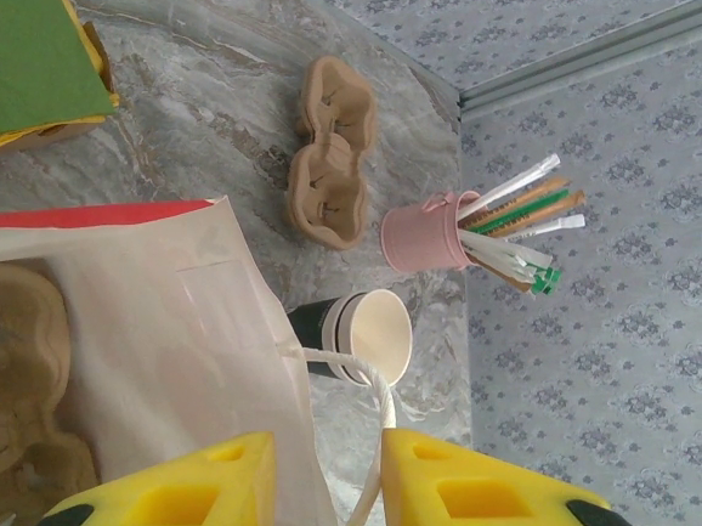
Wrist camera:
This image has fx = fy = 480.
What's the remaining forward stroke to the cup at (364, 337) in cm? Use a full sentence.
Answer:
Counting only the direction the gripper points, the cup at (364, 337) is ahead of the jaw tips by 34.1 centimeters.
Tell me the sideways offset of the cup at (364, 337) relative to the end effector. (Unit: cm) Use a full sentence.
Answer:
Laterally, the cup at (364, 337) lies away from the gripper tips by 4.1 centimeters to the right.
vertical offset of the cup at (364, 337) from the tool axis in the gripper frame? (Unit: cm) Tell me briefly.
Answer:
It's 19.2 centimeters down in the gripper's frame.
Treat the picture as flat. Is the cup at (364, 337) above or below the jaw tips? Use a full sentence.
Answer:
In the picture, the cup at (364, 337) is above the jaw tips.
